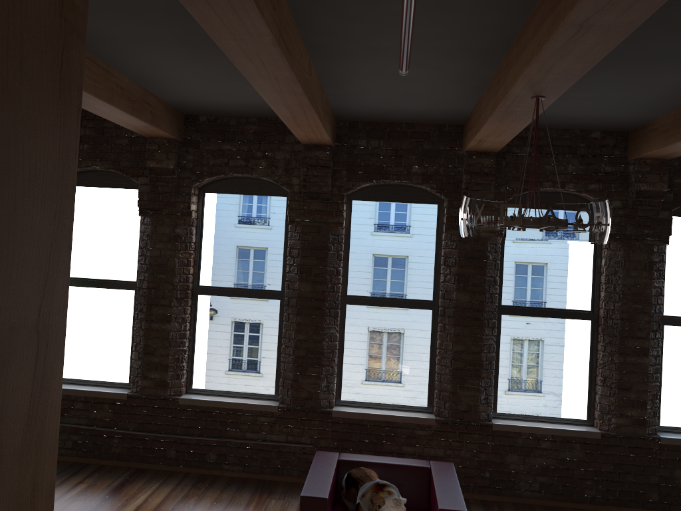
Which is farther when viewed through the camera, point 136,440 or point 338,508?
point 136,440

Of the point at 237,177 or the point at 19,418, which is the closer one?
the point at 19,418

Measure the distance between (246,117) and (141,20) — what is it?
2.38 m

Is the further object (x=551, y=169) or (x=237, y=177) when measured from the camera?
(x=237, y=177)

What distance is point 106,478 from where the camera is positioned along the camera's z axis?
532 cm

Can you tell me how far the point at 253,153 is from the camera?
18.3 feet

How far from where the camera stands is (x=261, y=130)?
18.3 ft

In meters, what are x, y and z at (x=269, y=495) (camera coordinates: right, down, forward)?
(-0.62, 2.34, 5.16)

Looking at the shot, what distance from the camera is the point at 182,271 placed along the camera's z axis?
5.69 metres

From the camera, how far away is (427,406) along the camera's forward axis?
5.57m

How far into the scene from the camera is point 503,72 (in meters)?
3.47

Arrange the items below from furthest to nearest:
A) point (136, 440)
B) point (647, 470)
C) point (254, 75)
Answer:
point (136, 440) → point (647, 470) → point (254, 75)

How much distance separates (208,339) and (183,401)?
0.61 metres

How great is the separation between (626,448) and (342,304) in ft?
9.36

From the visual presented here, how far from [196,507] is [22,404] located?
14.7 ft

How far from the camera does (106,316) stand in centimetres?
587

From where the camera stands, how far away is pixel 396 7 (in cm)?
285

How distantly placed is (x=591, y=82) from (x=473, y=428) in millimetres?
3179

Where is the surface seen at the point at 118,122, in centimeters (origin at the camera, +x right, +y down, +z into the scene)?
(-182, -87, 484)

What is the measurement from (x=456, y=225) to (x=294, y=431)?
244 cm

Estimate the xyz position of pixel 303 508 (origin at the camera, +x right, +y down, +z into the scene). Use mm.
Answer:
(-238, 1808, 3800)

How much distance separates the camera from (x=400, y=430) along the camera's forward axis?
17.8 ft

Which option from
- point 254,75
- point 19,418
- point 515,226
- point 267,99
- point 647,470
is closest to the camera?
point 19,418
